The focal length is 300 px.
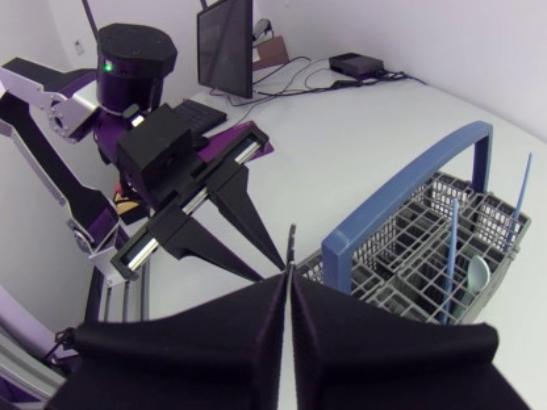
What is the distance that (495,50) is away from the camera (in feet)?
1.663

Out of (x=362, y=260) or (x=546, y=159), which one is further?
(x=546, y=159)

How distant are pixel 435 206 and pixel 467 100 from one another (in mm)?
625

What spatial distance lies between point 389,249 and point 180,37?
8.959 ft

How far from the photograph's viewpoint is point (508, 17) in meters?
0.414

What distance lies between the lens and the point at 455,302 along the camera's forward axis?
20.0 centimetres

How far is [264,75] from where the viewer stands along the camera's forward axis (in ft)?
4.465

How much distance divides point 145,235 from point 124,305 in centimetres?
27.2

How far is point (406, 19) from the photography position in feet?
2.499

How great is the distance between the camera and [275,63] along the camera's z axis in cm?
213.9

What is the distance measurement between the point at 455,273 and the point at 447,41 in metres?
0.757

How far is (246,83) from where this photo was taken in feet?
2.923

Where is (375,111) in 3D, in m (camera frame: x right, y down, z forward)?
(0.276, -0.258, 0.755)

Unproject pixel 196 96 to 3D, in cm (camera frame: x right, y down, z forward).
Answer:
(-39.3, -54.5, 140.8)

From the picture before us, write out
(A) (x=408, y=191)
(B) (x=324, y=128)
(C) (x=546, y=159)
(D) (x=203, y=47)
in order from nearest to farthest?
(A) (x=408, y=191) < (C) (x=546, y=159) < (B) (x=324, y=128) < (D) (x=203, y=47)

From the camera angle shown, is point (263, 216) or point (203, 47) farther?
point (203, 47)

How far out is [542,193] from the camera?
14.55 inches

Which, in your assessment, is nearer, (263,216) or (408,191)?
(408,191)

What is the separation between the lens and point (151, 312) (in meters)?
0.431

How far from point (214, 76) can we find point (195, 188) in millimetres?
1087

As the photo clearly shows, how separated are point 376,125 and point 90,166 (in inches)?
89.23

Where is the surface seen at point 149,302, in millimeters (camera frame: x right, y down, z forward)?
(-207, 162, 447)

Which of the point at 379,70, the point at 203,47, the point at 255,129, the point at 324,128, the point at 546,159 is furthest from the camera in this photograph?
the point at 203,47
